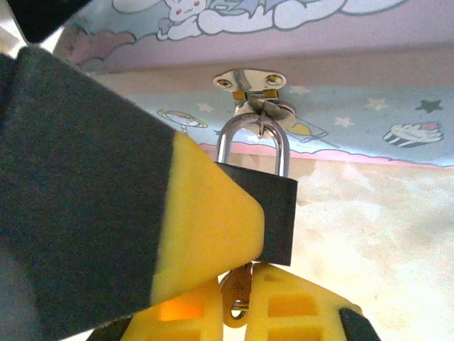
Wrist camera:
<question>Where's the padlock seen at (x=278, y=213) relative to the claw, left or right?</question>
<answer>Right.</answer>
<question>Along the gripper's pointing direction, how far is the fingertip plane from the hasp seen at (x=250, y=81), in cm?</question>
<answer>Something like 2.4 centimetres.</answer>
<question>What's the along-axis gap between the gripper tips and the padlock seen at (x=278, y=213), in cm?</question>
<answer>0.6 centimetres.</answer>
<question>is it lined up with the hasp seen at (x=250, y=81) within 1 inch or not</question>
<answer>no</answer>
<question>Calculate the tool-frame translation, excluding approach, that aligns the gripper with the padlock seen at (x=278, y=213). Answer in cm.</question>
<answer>Move 1.6 centimetres to the right and 2.2 centimetres up.</answer>
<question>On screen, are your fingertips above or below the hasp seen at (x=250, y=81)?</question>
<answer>In the shot, the fingertips are below the hasp seen at (x=250, y=81).</answer>
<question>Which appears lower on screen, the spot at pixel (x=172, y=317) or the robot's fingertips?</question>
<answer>In the camera image, the spot at pixel (x=172, y=317) appears lower than the robot's fingertips.</answer>
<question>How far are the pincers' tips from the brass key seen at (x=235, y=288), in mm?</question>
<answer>18 millimetres, roughly.</answer>
